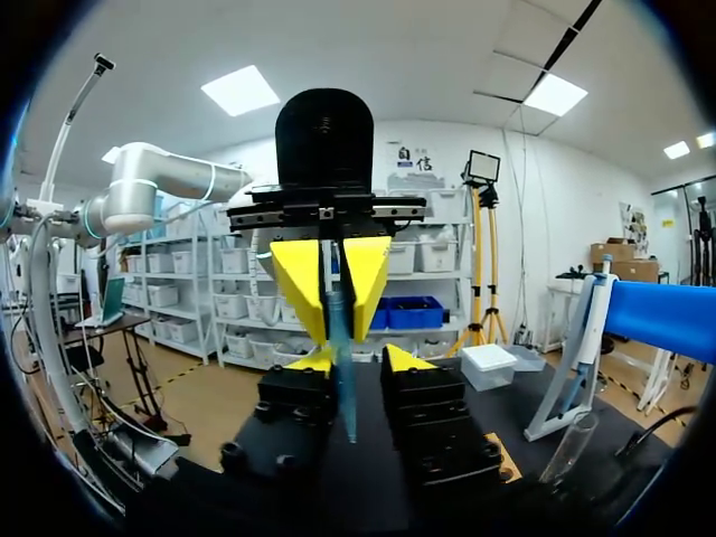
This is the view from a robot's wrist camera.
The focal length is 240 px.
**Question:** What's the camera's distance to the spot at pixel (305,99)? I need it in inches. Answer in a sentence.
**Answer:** The spot at pixel (305,99) is at a depth of 5 in.

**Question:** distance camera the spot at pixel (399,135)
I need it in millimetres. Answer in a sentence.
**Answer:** Measured from the camera, the spot at pixel (399,135) is 2317 mm away.

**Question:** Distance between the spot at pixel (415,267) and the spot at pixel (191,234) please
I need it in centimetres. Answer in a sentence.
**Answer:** The actual distance between the spot at pixel (415,267) and the spot at pixel (191,234) is close to 222 cm.

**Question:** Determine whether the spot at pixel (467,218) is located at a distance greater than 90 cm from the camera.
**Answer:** Yes.

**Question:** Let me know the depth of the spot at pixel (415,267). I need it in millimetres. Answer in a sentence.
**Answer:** The camera sees the spot at pixel (415,267) at a depth of 1821 mm.

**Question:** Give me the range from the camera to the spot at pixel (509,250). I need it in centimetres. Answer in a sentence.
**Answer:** The depth of the spot at pixel (509,250) is 219 cm.

